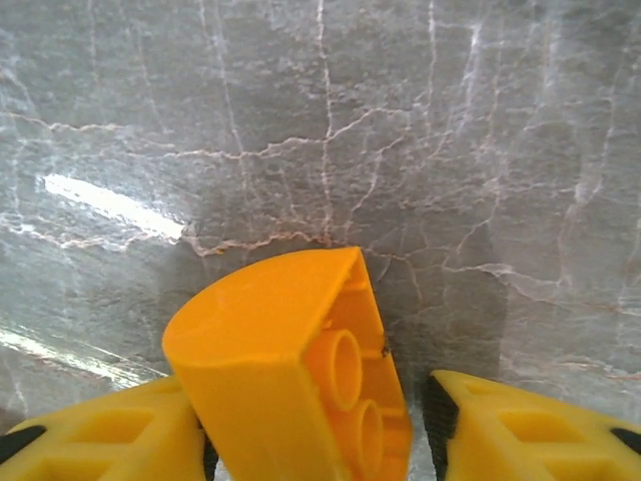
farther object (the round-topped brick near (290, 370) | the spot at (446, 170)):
The spot at (446, 170)
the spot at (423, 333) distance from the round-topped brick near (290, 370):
4 cm
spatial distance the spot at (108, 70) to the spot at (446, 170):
6 cm
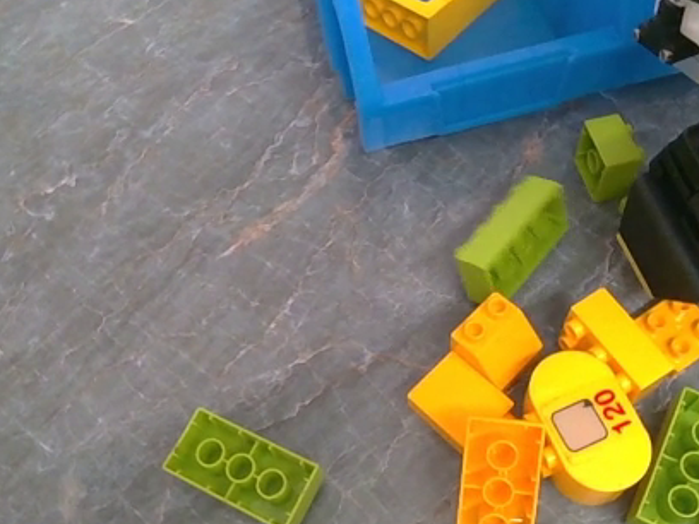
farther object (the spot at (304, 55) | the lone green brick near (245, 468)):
The spot at (304, 55)
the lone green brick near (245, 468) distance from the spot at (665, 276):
21 cm
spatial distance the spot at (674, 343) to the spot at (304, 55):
29 cm
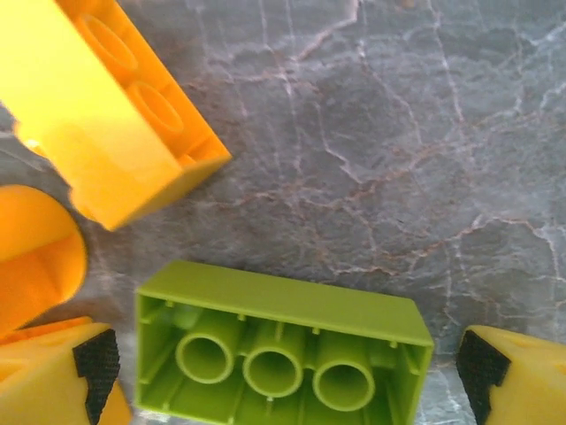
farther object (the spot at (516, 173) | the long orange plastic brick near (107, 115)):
The spot at (516, 173)
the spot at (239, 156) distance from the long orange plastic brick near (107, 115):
4 cm
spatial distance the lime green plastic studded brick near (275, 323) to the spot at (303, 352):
1 cm
